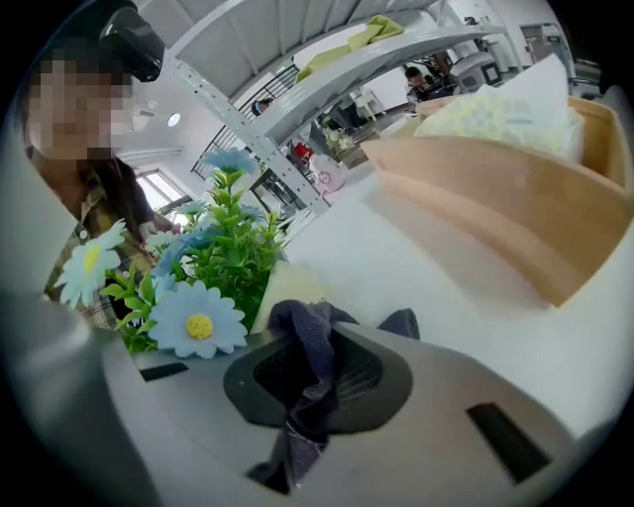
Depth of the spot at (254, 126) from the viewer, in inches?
12.3
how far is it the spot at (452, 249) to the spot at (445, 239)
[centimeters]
1.3
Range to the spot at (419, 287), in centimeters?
11.4
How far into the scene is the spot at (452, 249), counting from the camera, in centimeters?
10.9
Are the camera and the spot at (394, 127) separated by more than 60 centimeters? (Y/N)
Y
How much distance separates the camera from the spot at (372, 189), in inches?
10.4
